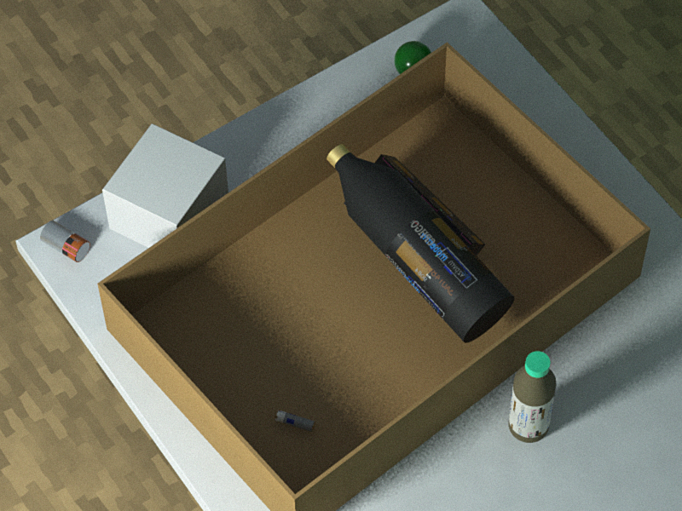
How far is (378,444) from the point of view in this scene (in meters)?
2.633

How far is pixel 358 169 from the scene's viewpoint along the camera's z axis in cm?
279.8

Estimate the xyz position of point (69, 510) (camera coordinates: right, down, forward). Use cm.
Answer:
(-43.2, 40.6, 337.9)

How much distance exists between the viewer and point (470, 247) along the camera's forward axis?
9.190 feet

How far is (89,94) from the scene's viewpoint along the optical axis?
3806mm

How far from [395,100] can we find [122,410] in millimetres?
833

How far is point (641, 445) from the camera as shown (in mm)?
2738

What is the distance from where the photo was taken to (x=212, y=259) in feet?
9.474

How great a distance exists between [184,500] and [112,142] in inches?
27.95

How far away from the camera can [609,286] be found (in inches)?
110.78

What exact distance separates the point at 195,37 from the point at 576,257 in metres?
1.215

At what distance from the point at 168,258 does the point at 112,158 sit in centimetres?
96.0

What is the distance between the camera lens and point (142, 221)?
2.847m

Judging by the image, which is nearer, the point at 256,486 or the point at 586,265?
the point at 256,486

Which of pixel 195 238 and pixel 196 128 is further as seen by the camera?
pixel 196 128

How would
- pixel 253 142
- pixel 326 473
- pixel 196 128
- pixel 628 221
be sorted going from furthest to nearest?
pixel 196 128 > pixel 253 142 > pixel 628 221 > pixel 326 473

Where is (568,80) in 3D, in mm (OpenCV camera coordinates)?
(408, -314, 3814)

